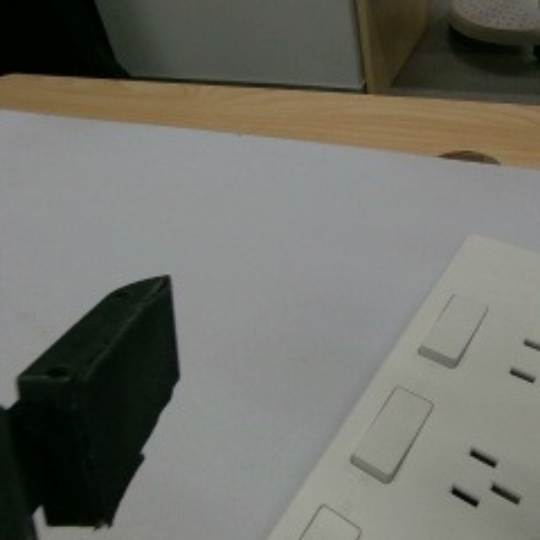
[request] Between the white power strip and the white rocker switch near (x=444, y=345), which is nearer the lens?
[reply] white power strip
